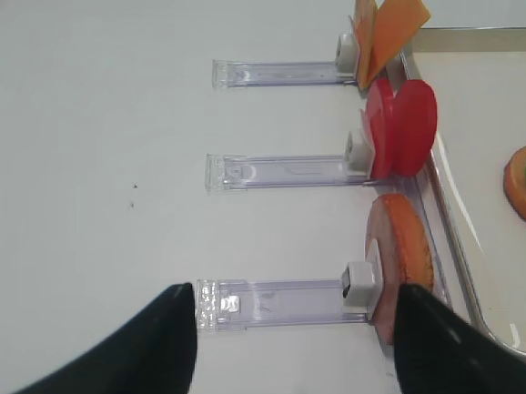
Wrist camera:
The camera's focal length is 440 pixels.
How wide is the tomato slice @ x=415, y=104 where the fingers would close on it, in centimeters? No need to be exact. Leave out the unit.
3
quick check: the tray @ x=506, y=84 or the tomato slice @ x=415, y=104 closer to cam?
tomato slice
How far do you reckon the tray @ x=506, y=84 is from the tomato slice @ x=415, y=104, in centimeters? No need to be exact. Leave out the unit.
19
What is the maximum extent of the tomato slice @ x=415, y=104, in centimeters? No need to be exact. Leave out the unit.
8
